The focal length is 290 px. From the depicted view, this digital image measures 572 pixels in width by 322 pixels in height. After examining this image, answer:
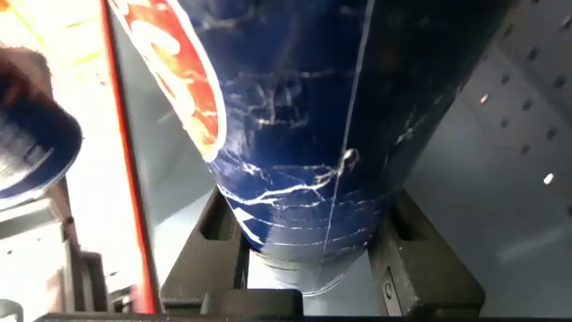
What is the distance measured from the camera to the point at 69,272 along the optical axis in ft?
1.105

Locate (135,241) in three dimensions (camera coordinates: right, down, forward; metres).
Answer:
(-0.111, 0.058, 0.214)

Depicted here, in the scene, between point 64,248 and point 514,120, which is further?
point 64,248

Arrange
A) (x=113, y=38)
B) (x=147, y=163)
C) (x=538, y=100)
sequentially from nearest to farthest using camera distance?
(x=538, y=100)
(x=147, y=163)
(x=113, y=38)

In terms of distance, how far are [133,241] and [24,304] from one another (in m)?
0.216

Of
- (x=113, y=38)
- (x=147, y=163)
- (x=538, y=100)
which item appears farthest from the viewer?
(x=113, y=38)

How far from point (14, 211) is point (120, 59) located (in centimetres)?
23.1

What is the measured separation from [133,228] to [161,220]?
0.021m

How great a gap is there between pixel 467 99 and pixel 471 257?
122 mm

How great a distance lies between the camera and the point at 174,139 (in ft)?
0.810

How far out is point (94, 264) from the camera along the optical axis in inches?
15.01

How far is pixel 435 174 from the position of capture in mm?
226

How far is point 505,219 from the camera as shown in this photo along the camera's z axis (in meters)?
0.210

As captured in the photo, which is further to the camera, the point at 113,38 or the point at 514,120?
the point at 113,38

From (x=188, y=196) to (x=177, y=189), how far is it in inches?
0.43

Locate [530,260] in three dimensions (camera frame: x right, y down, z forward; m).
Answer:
(0.167, 0.068, 0.200)

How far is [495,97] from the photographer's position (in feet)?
0.700

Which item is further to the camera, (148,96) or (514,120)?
(148,96)

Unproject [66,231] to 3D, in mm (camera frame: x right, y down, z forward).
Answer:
(-271, 86, 358)

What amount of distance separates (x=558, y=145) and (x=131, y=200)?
0.299 metres

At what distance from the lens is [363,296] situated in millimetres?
196

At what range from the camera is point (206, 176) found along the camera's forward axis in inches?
9.11

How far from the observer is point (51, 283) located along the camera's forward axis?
0.328 metres
